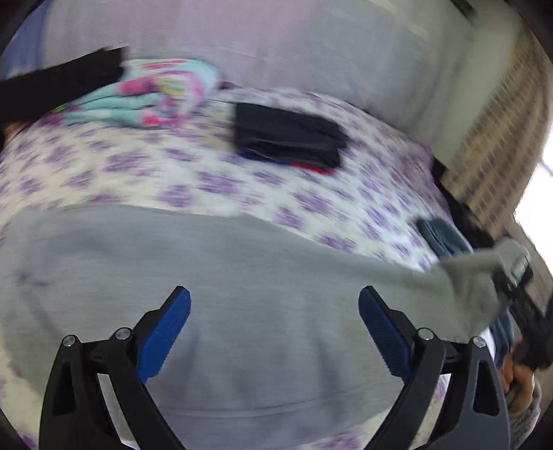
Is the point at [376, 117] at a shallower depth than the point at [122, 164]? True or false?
False.
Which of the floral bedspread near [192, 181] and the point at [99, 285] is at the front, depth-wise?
The point at [99, 285].
